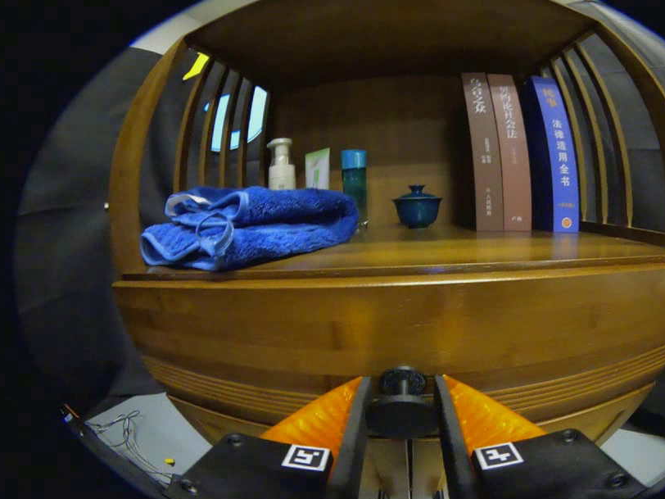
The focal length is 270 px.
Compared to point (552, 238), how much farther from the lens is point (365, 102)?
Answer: about 258 millimetres
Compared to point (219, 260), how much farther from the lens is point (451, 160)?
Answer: about 273 millimetres
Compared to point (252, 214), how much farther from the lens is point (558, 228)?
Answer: about 52 millimetres
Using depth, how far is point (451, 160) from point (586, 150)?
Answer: about 244 millimetres
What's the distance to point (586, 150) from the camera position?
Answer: about 222 millimetres
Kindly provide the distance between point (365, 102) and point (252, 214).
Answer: about 410 millimetres
